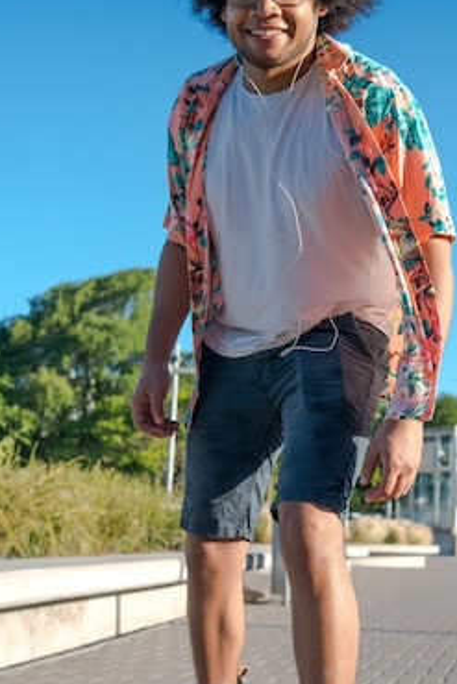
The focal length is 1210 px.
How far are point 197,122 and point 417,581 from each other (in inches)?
619

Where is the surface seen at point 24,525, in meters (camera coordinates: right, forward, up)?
(-1.35, 8.04, -1.22)

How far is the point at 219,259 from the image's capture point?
9.62 feet

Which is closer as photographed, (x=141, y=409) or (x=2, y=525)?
(x=141, y=409)

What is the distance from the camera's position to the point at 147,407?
311 cm

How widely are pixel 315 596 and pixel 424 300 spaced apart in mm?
704

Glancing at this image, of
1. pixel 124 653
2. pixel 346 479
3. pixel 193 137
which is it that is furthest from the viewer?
pixel 124 653

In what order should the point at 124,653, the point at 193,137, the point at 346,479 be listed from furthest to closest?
the point at 124,653 > the point at 193,137 > the point at 346,479

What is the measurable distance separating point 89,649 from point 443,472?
50.1 m

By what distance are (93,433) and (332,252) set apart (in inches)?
1743

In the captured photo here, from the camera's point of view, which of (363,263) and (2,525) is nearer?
(363,263)

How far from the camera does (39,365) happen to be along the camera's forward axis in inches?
2089

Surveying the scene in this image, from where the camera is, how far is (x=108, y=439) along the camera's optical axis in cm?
4585

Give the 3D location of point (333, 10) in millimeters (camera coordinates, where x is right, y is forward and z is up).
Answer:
(254, 2947, 799)

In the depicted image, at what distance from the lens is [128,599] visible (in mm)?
7936

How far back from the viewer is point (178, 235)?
3.07 meters

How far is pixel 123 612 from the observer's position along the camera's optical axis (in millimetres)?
7844

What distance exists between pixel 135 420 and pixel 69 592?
3.51 meters

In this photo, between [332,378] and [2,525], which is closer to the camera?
[332,378]

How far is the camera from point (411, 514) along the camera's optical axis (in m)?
57.4

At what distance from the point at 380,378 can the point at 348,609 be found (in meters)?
0.55

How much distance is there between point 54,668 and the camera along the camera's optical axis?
20.0 ft

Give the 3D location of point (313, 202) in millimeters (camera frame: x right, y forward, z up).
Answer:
(192, 2744, 314)
